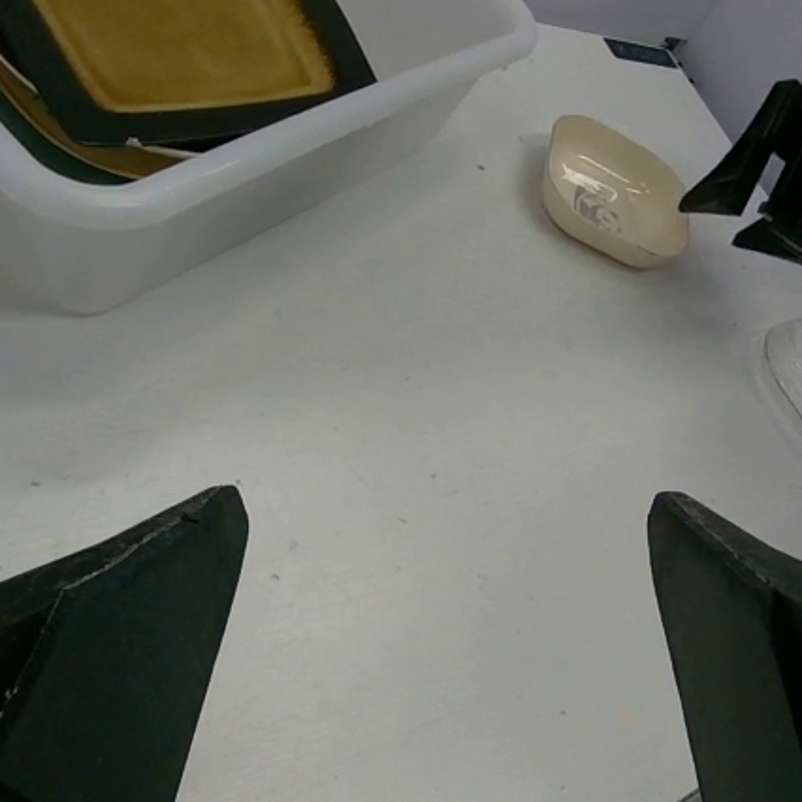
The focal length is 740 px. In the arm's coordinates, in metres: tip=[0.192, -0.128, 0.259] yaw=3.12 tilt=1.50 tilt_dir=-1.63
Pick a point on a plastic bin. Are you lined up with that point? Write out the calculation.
Plastic bin: at (83, 247)
Going straight down, the gripper lands at: (217, 735)
Gap right in the picture: about -0.109 m
Gap up in the picture: about 0.179 m
Picture right, in the arm's axes = (cos(yaw), sin(yaw)) = (cos(3.12), sin(3.12)) = (-1.000, 0.022)
Picture up, in the arm's axes = (-sin(yaw), cos(yaw)) = (-0.022, -1.000)
Move = gap right * picture right + gap up * picture up = -0.109 * (-1.000, 0.022) + 0.179 * (-0.022, -1.000) = (0.105, -0.181) m
New position = tip + move = (0.192, -0.128) + (0.105, -0.181) = (0.297, -0.309) m
Distance to move = sqrt(0.105^2 + (-0.181)^2) = 0.209 m
Lined up (within 0.02 m)? 0.209 >= 0.02, so no
